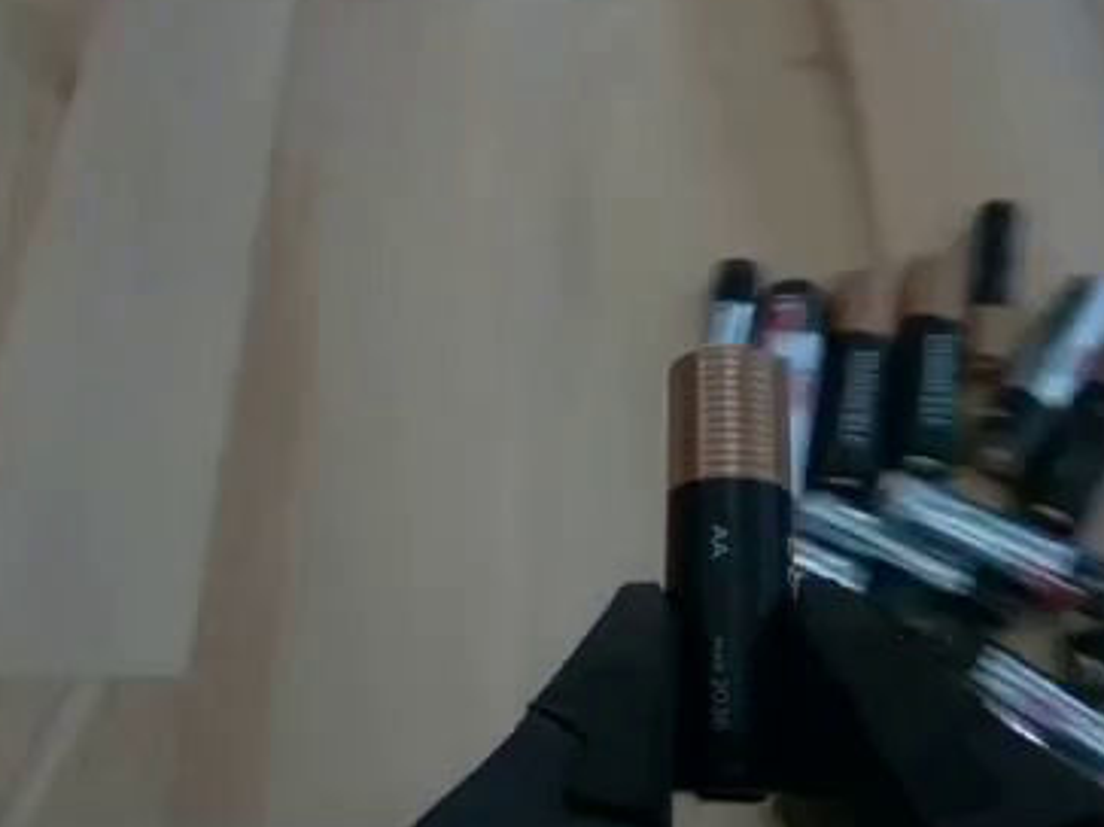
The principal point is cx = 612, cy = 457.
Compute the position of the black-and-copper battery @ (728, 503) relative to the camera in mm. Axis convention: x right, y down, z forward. 11, 5, 102
